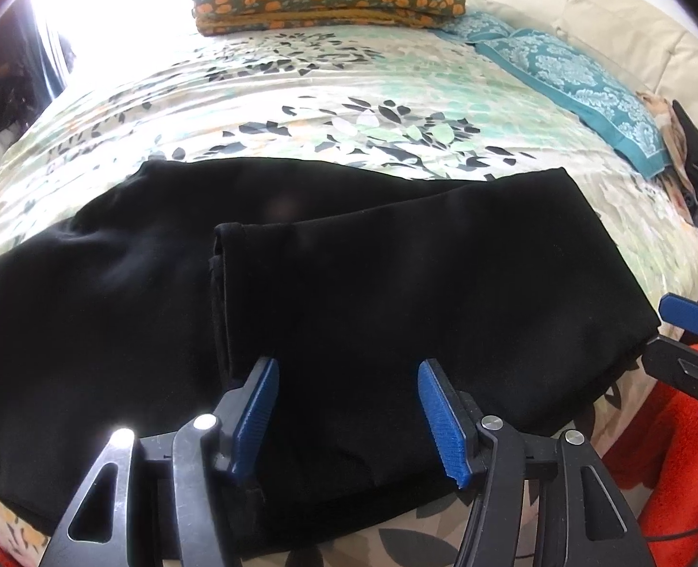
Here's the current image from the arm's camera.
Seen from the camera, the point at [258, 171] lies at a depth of 18 cm.
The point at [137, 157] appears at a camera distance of 24 cm.
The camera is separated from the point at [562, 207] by 18 cm.
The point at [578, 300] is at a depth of 14 cm.
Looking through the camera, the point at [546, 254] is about 16 cm away.
